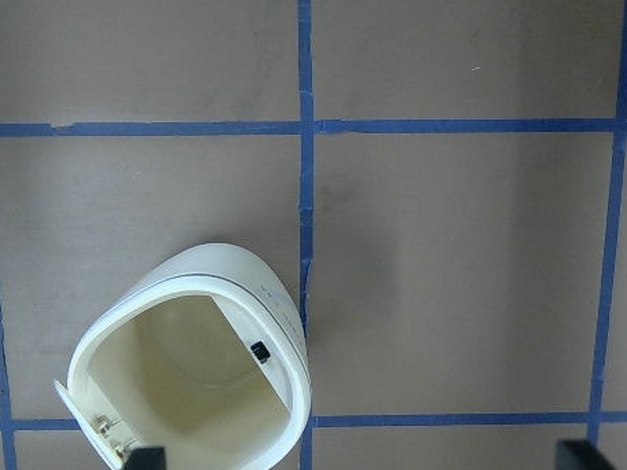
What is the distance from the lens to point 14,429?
0.520 m

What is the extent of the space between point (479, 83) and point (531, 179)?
0.084 meters

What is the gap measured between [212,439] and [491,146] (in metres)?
0.294

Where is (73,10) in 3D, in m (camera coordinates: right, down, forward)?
(-0.172, -0.162, 0.455)

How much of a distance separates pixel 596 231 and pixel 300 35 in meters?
0.272

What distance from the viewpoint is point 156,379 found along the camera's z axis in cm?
48.0

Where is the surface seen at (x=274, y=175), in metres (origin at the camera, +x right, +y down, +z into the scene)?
(-0.030, -0.045, 0.483)

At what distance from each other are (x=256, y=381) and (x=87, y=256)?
163 millimetres

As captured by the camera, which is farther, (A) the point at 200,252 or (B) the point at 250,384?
(B) the point at 250,384

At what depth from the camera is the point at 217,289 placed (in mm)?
357

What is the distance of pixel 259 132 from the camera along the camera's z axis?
0.476 metres

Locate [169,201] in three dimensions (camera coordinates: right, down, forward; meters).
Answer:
(-0.109, -0.026, 0.485)

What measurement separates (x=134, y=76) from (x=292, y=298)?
0.201m

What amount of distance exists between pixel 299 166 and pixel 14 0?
236 mm

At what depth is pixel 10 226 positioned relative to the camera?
1.595ft

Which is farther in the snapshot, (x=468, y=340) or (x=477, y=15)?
(x=468, y=340)

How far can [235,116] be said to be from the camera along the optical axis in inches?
18.63

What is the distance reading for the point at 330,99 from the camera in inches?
18.60

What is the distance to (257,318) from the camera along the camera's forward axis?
1.183 ft

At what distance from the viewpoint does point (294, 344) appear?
0.385 m
